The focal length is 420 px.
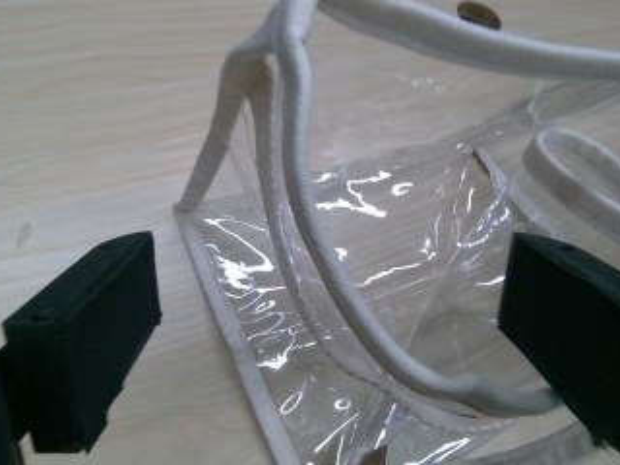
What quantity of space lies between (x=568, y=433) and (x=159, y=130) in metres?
0.328

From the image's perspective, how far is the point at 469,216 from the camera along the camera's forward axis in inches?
12.44

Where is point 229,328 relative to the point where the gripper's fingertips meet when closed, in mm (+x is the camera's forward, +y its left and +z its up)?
(128, 52, -48)

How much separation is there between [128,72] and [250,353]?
0.735 feet

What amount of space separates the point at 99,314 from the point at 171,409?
0.170 metres

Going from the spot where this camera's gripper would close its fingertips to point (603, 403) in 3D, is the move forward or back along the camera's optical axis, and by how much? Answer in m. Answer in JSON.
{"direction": "back", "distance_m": 0.043}

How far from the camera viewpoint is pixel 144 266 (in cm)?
8.7

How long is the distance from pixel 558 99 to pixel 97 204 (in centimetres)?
41.5

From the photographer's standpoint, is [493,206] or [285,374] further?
[493,206]

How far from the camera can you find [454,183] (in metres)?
0.327

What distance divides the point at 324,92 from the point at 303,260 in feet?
0.499

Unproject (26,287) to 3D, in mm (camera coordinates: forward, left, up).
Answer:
(225, 157, -31)

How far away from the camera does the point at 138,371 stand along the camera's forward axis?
0.723ft

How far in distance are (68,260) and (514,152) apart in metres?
0.346

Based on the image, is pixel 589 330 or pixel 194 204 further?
pixel 194 204

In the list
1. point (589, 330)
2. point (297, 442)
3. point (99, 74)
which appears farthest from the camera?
point (99, 74)

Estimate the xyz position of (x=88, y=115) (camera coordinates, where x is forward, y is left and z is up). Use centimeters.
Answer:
(28.3, 15.3, 8.1)

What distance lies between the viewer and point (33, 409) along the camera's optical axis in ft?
0.205

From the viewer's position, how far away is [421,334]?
0.269 metres

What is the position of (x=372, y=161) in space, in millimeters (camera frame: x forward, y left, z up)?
(321, -48, 54)

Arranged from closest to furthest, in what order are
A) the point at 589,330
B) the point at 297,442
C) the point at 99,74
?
the point at 589,330, the point at 297,442, the point at 99,74

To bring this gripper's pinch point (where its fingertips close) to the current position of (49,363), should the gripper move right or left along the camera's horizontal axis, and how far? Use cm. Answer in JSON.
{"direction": "left", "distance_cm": 4.4}

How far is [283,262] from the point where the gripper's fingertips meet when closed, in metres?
0.152

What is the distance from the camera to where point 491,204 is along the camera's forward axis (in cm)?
32.6

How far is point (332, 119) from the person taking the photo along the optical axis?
33.2cm

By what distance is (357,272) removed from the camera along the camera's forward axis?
10.89 inches

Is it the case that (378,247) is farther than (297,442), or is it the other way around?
(378,247)
